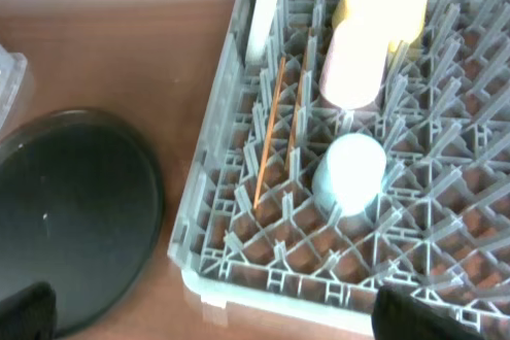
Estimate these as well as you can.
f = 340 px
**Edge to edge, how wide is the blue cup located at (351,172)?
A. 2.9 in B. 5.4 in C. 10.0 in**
A.

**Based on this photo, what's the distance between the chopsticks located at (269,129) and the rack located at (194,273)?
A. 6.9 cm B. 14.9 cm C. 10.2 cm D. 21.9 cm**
D.

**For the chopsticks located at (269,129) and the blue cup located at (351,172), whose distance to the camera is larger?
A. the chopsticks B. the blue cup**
A.

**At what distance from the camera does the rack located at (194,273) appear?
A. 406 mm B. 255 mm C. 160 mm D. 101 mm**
A.

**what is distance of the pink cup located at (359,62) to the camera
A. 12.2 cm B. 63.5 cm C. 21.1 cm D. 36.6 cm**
D.

